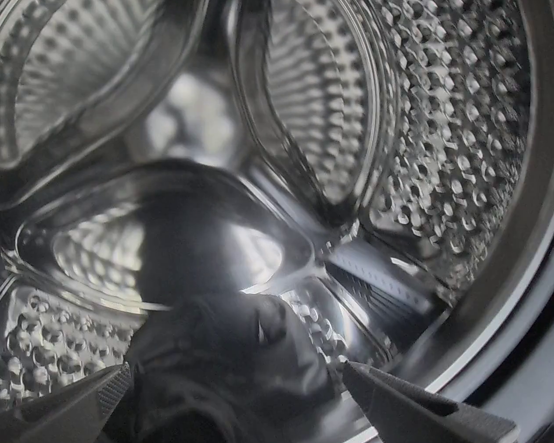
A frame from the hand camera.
the surface at (40, 181) distance from lens: 16 cm
which farther the surface at (372, 292) or the surface at (289, 216): The surface at (289, 216)
the surface at (40, 181) → the surface at (119, 258) length: 13 cm
spatial distance the surface at (289, 216) to the surface at (390, 227): 14 cm
greater camera distance (the surface at (390, 227), the surface at (38, 215)): The surface at (390, 227)
depth of the surface at (41, 281): 17 cm
camera depth of the surface at (119, 258): 23 cm
